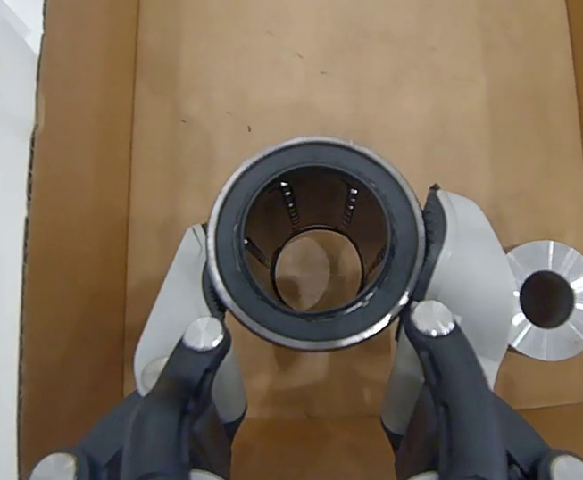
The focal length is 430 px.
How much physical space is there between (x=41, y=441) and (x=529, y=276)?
5.92 inches

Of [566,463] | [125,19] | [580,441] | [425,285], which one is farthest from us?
[125,19]

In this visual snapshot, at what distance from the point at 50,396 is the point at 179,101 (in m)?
0.124

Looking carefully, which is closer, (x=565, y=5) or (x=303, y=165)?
(x=303, y=165)

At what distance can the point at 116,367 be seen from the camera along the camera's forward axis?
0.565ft

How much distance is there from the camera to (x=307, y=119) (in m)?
0.187

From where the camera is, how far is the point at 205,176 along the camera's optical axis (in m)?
0.186

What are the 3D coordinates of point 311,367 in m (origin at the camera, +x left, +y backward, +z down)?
(-0.007, -0.178, 0.052)

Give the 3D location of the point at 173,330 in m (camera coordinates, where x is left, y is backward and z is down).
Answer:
(0.027, -0.099, 0.020)

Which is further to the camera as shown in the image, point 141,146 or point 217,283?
point 141,146

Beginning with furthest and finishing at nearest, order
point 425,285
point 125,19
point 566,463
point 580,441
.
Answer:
point 125,19, point 580,441, point 425,285, point 566,463

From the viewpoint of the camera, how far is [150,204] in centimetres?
18.6

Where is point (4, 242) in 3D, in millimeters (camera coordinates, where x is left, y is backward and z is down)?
(70, -109, 0)

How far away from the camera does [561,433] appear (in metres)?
0.146

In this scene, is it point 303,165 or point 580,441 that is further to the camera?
point 580,441

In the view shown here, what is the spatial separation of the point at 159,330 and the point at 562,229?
0.171 metres

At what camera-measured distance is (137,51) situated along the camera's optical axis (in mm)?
192

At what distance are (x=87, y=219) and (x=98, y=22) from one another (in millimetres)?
72

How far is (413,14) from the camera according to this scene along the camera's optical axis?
18.9cm

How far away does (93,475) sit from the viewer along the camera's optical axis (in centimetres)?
7.5

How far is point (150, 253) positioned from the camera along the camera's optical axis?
0.605 ft

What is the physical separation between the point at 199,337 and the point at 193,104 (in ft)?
0.422
